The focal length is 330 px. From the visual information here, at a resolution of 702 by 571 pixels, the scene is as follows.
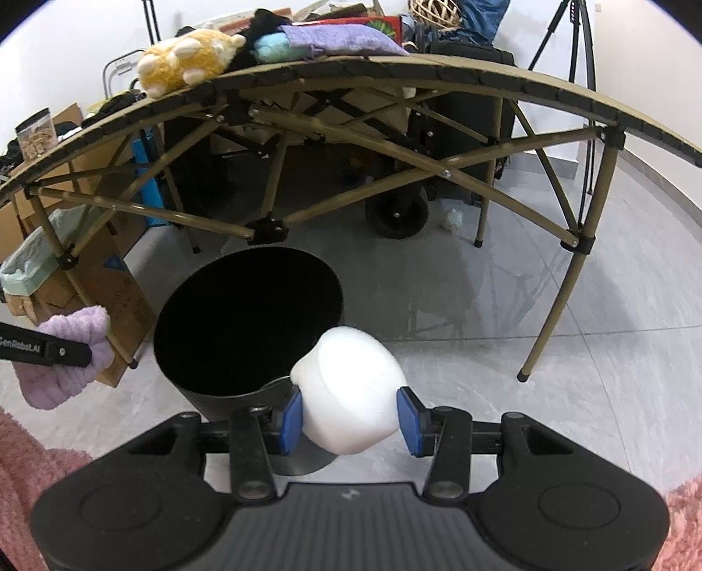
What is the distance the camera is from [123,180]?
82.7 cm

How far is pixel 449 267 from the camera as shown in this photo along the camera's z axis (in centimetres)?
76.9

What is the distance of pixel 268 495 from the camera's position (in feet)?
0.180

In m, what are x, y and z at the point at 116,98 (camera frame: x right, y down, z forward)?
(-0.432, -0.398, 0.371)

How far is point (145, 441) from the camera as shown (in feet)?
0.225

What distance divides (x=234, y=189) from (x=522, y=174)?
1217mm

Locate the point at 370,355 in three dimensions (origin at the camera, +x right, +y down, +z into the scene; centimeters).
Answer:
(0.8, 1.7, 14.3)

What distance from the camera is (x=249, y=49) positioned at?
10.08 inches

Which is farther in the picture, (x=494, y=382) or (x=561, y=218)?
(x=561, y=218)

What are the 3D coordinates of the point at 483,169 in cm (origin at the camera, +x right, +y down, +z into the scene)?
(39.7, -44.8, 86.5)

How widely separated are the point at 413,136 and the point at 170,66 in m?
0.622

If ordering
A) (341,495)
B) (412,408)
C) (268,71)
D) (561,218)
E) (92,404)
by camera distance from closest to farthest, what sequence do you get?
1. (341,495)
2. (412,408)
3. (268,71)
4. (92,404)
5. (561,218)

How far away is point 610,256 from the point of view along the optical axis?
0.790m

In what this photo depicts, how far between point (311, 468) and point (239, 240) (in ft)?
2.299

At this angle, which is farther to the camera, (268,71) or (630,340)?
(630,340)

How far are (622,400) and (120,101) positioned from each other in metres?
1.119

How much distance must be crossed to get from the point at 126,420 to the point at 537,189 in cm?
151.0

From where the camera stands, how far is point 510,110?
721 mm

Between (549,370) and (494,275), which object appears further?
(494,275)

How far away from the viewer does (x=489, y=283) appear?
0.726 metres

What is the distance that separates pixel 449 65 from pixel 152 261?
1004 millimetres

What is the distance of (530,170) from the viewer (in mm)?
1210

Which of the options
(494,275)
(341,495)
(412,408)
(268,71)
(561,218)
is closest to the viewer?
(341,495)
